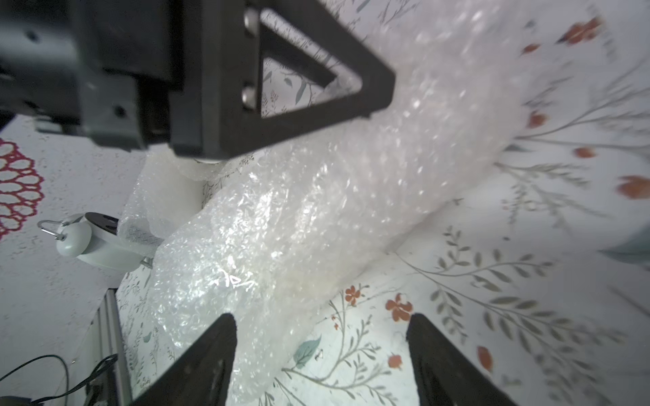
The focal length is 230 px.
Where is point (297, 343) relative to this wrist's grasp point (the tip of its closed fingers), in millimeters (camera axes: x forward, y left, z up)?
(80, 20, -53)

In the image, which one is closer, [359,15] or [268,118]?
[268,118]

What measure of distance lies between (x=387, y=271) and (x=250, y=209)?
0.105 m

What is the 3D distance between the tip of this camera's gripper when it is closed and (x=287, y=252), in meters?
0.054

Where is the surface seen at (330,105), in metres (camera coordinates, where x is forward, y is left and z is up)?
(0.090, -0.003, 0.035)

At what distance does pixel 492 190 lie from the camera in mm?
143

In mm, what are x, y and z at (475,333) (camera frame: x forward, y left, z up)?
(125, -84, -69)

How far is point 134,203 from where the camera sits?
12.41 inches

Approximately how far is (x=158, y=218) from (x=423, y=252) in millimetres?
320

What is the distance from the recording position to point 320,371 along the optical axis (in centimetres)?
16.9

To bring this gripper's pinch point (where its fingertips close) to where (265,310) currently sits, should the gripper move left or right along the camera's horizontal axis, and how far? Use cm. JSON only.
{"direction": "left", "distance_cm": 3.8}

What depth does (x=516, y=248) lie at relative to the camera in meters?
0.127

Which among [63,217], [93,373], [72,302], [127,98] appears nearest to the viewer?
[127,98]

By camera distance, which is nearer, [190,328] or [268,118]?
[268,118]

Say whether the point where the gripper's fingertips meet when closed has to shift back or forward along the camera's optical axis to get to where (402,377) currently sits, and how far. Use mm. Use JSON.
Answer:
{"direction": "forward", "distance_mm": 43}

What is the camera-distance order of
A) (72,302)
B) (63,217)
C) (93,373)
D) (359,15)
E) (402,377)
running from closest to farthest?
(402,377) < (359,15) < (93,373) < (63,217) < (72,302)

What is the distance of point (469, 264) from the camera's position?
137 millimetres

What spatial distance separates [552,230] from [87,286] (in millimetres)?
796

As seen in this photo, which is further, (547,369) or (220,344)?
(547,369)

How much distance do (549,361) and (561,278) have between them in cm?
3.7

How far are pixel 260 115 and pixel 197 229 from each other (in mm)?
119

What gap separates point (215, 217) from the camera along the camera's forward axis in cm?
15.8

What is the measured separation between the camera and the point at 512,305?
0.119 m

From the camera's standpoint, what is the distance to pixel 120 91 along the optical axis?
0.221ft

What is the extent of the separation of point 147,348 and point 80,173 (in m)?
0.388

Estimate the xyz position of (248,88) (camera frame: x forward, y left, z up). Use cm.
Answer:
(7.4, 2.4, 3.4)

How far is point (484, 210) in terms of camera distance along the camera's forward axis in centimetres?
14.2
